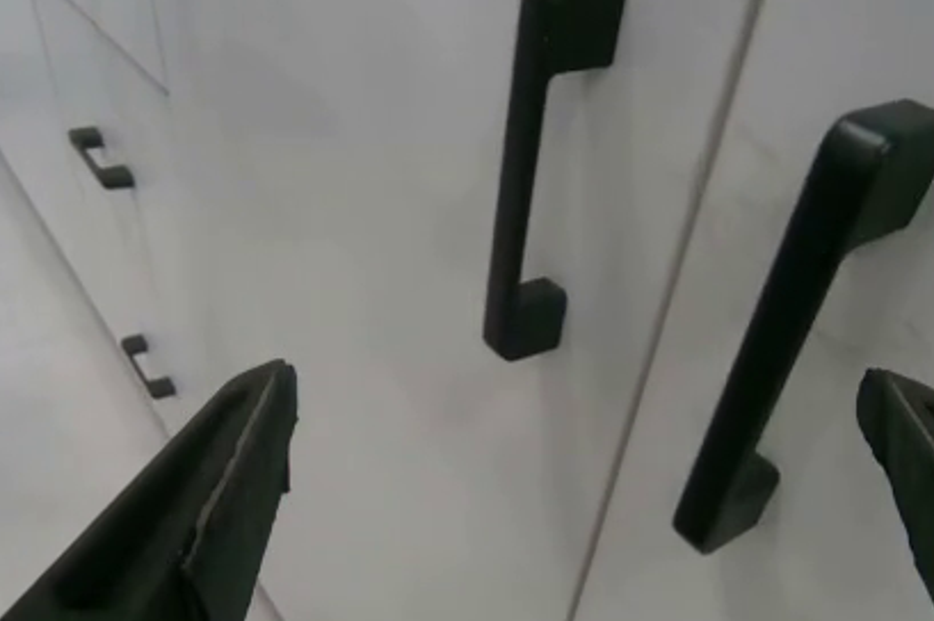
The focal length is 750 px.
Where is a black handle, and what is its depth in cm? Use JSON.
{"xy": [882, 149], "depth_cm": 11.8}
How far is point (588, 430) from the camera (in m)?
0.232
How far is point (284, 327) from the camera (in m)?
0.426
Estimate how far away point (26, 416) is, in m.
0.979
